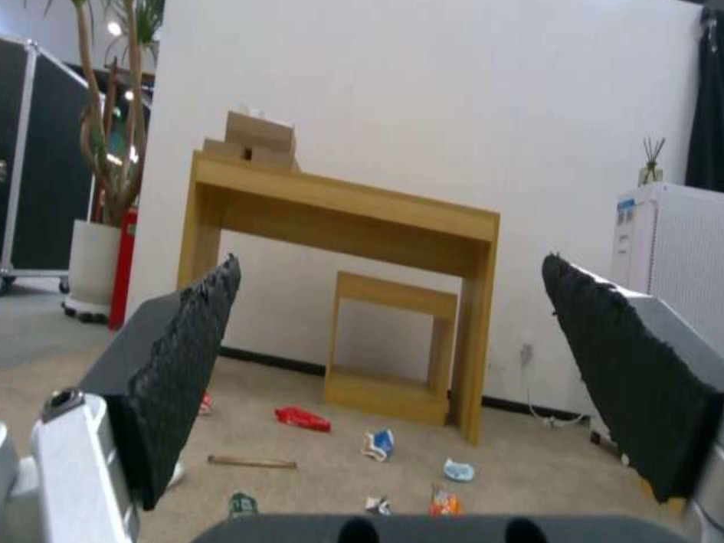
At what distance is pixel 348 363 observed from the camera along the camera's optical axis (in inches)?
85.95

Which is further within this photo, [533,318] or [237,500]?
[533,318]

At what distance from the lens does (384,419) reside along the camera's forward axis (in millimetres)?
1664

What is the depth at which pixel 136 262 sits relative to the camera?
2149 millimetres

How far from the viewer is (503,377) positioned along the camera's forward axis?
2.235 meters

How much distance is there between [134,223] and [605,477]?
269.1cm

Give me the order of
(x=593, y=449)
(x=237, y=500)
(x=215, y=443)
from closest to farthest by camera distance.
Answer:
(x=237, y=500) → (x=215, y=443) → (x=593, y=449)

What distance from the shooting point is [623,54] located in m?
2.316

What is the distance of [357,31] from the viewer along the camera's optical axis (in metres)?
2.233

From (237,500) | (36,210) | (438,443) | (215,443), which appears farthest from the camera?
(36,210)

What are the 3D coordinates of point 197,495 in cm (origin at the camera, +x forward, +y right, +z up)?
(91.3, -41.0, -41.8)

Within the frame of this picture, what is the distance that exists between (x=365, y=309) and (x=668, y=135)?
2.099 meters

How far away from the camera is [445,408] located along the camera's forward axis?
1892 millimetres

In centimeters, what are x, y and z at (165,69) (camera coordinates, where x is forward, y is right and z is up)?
(217.4, -116.5, 89.7)

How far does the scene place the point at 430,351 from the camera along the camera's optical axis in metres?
2.081

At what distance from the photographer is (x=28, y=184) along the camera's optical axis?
98.70 inches

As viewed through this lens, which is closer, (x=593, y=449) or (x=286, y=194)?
(x=286, y=194)

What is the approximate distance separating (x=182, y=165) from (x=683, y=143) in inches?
122.77

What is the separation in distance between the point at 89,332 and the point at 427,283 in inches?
77.41

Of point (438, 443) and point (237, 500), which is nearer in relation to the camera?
point (237, 500)

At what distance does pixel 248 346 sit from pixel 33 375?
0.967m

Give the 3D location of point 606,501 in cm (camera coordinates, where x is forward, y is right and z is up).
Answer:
(129.8, 86.9, -61.4)

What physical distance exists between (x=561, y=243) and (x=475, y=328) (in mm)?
978
